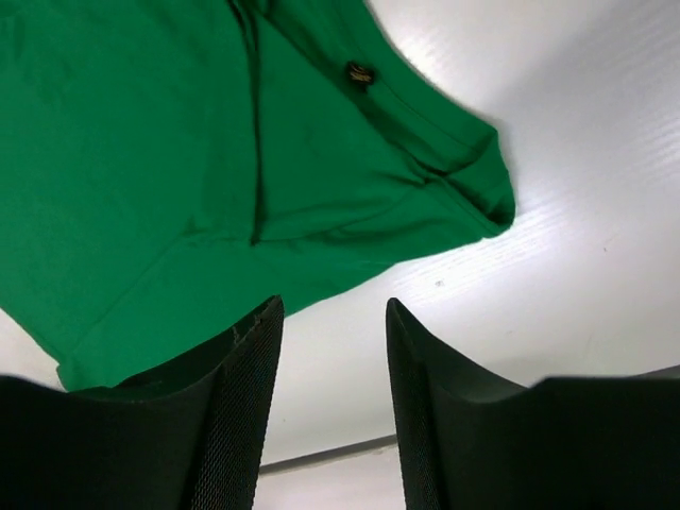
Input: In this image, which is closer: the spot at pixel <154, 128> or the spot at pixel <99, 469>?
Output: spot at pixel <99, 469>
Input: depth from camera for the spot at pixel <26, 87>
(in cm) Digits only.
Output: 32.5
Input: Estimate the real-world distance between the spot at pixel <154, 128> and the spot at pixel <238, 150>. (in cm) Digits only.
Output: 7.3
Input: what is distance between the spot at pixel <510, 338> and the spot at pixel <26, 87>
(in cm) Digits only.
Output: 41.4
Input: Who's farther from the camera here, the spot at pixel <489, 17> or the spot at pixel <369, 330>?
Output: spot at pixel <369, 330>
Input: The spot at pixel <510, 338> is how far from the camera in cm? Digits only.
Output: 28.7
